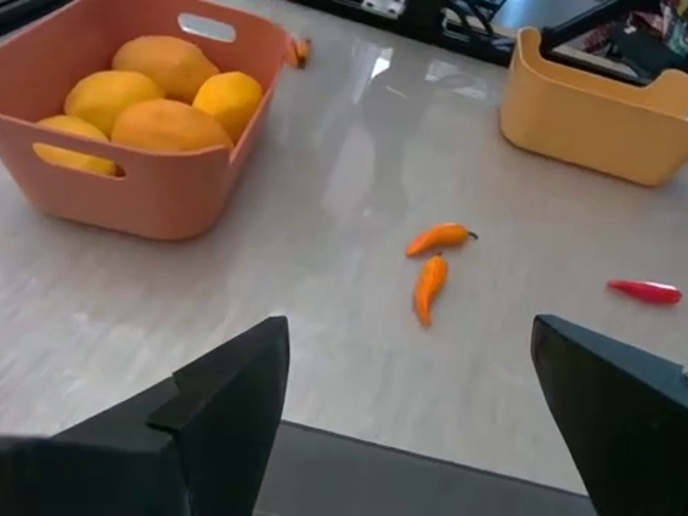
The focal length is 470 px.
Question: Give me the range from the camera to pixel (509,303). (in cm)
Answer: 31.0cm.

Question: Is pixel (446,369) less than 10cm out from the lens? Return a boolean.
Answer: False

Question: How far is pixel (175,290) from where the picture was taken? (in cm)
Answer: 27.0cm.

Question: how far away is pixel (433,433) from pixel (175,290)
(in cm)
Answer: 16.3cm.

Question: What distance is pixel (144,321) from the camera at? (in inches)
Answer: 10.0in.

